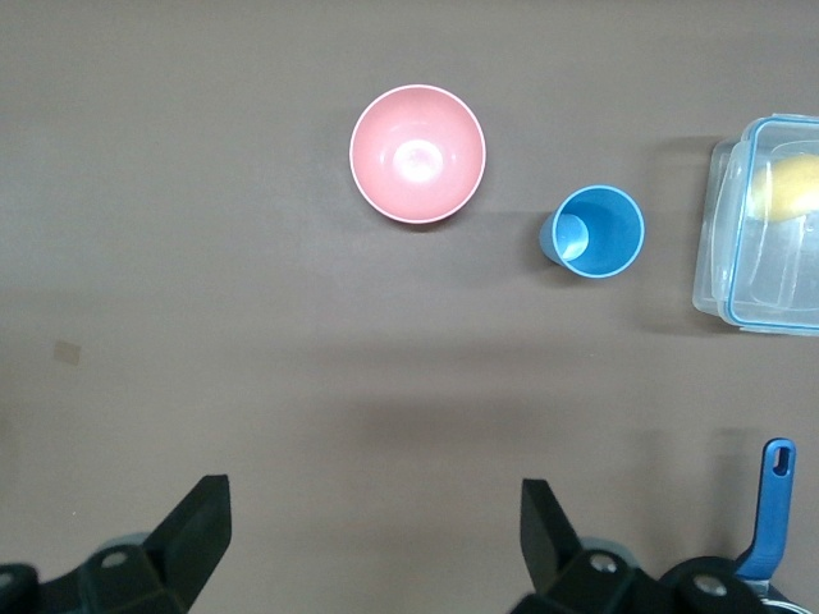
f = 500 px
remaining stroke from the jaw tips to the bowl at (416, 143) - 39.1cm
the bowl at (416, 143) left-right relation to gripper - Right
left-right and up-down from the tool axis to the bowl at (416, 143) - Right by 1.9cm and up by 19.3cm
